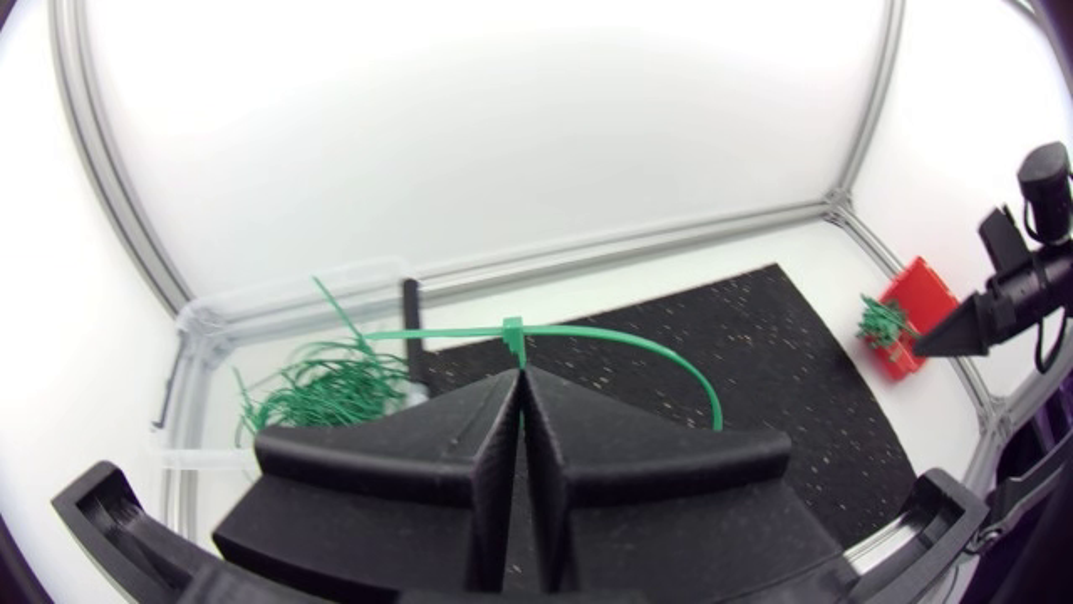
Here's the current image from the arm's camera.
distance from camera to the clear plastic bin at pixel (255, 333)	45.9 centimeters
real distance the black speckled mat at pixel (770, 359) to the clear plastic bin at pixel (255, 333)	73.5 centimeters
